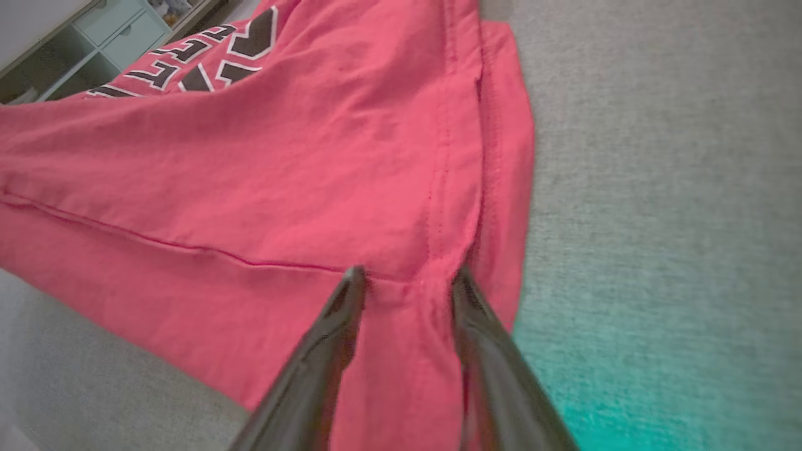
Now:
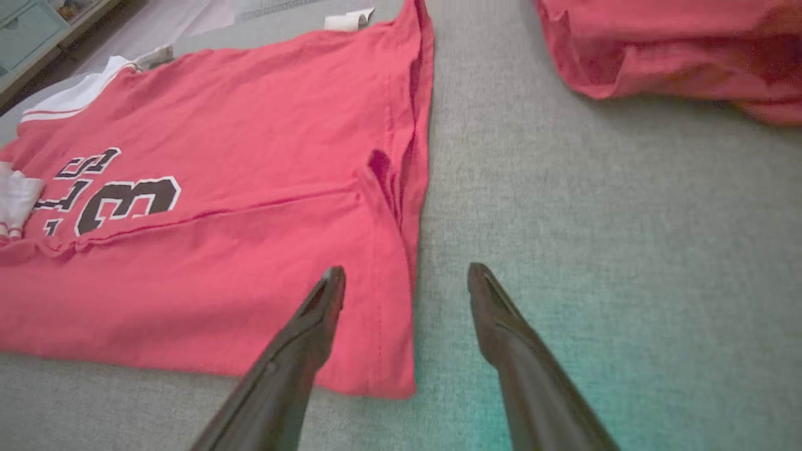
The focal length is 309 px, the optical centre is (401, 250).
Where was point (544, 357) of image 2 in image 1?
on the gripper
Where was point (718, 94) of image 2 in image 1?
out of view
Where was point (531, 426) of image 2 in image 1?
on the gripper
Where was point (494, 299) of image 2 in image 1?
on the gripper
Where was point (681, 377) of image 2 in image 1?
out of view
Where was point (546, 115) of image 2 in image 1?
out of view
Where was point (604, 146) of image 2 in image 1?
out of view
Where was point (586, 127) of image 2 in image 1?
out of view
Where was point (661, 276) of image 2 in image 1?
out of view
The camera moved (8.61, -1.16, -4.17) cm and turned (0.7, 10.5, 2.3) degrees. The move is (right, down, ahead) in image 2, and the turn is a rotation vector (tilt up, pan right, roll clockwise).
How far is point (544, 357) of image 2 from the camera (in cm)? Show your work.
Match in image 1: it moves with the camera, so can't triangulate
Estimated depth ≈ 7.0 cm
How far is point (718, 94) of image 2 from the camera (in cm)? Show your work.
Match in image 1: out of view, so can't triangulate
Estimated depth ≈ 12.7 cm
